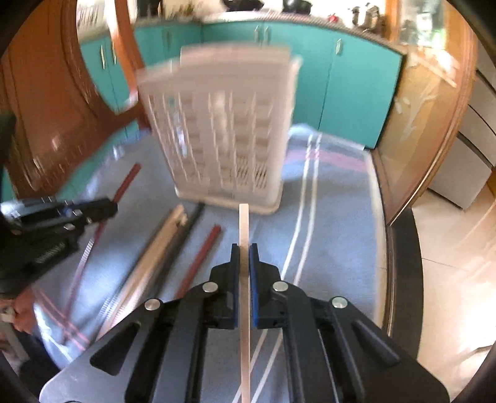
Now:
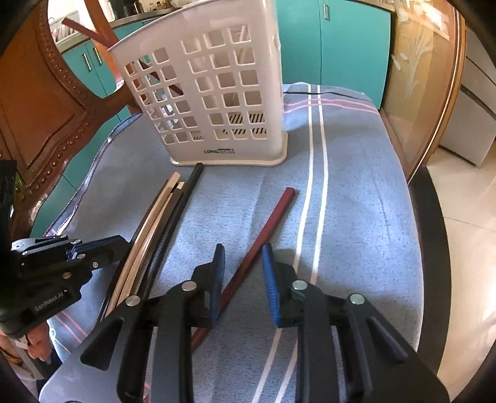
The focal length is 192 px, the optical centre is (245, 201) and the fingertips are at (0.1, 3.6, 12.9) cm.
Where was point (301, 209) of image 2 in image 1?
[285, 258]
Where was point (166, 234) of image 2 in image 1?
[165, 261]
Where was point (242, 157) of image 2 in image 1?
[241, 202]
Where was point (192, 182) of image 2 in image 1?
[194, 219]
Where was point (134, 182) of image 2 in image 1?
[138, 204]
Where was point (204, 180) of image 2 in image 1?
[204, 219]
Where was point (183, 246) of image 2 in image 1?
[183, 275]
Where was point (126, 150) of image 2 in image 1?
[131, 169]
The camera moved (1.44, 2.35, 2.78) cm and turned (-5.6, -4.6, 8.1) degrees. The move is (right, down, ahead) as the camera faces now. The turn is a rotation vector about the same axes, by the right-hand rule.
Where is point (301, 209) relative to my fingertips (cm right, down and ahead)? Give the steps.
Same point in image 1: (285, 258)
Lens distortion: too large to triangulate
Estimated depth ≈ 14.3 cm
Right of the camera ≈ 4.4 cm
Down from the camera ≈ 0.6 cm
From the fingertips = (right, down, depth) − fingertips = (4.4, 0.6, 14.3) − (0.1, 3.6, 12.9) = (4.3, -3.0, 1.4) cm
Between the fingers? no
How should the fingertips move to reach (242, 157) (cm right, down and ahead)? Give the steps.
Same point in image 1: (241, 202)
Lens distortion: small
With the camera's turn undone = (241, 202) rotated by (5.6, 4.6, -8.1) degrees = (255, 183)
Parallax in y = 183 − 157 = 26 px
Pixels from centre = 183 − 201 = -18 px
Depth = (focal length × move down − pixels from centre × move ahead) ÷ parallax = (192 × 2.35 − (-18) × 2.78) ÷ 26 = (451.2 − (-50.04)) ÷ 26 = 501.24 ÷ 26 = 19.3 cm
Right of the camera ≈ -0.2 cm
Down from the camera ≈ -4.6 cm
From the fingertips = (right, down, depth) − fingertips = (-0.2, -4.6, 19.3) − (0.1, 3.6, 12.9) = (-0.3, -8.2, 6.4) cm
Between the fingers? no
